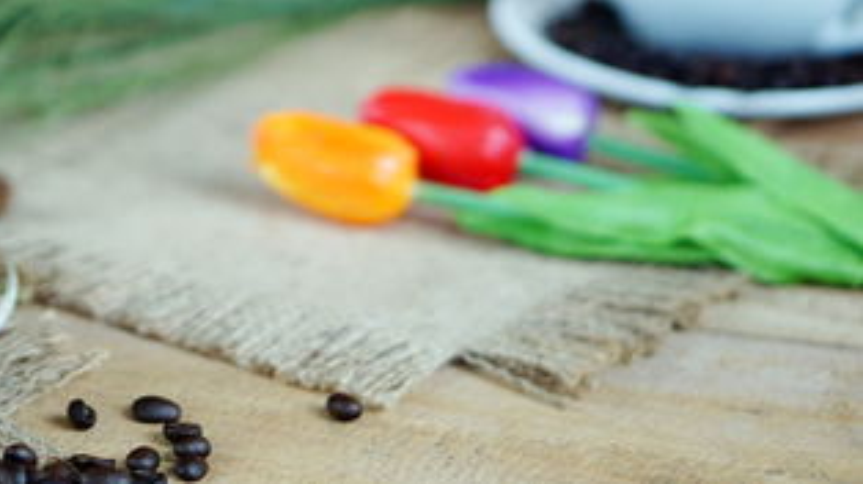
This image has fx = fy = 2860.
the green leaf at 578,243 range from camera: 82 centimeters.
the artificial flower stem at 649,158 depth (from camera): 86 centimeters.
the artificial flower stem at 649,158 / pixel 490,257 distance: 7 centimeters.
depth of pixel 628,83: 93 centimeters.
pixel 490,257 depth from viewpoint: 82 centimeters.
